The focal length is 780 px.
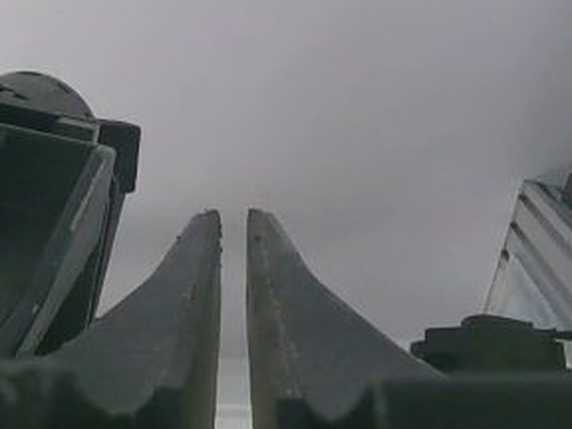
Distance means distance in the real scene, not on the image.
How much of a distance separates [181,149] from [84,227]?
56.7 centimetres

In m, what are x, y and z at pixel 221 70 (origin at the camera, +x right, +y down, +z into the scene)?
(-0.058, -0.130, 0.686)

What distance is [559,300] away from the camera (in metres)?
0.636

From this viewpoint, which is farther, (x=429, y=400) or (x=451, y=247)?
(x=451, y=247)

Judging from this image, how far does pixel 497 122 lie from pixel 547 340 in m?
0.316

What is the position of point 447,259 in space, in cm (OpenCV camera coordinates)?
(15.6, 4.2, 77.3)

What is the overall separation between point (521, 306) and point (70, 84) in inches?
17.68

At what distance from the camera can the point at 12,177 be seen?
0.510ft

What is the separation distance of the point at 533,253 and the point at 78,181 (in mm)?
604

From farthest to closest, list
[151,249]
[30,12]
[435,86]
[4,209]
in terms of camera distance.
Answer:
[151,249] > [435,86] > [30,12] > [4,209]

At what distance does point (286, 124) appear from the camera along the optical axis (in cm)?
70.9

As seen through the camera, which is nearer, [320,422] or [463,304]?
[320,422]

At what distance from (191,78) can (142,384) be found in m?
0.635

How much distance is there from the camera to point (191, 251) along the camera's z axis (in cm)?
12.0

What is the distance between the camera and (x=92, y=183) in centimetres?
15.6

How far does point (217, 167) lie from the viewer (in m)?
0.723

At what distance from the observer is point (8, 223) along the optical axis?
148 mm

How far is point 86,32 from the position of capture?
0.663 meters

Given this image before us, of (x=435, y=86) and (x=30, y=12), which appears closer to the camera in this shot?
(x=30, y=12)

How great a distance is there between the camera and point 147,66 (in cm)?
68.0

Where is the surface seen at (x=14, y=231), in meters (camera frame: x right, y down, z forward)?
(-0.052, 0.003, 0.147)

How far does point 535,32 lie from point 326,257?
28.3 cm

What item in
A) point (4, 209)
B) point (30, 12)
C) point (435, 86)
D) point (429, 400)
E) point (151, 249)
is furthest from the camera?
point (151, 249)
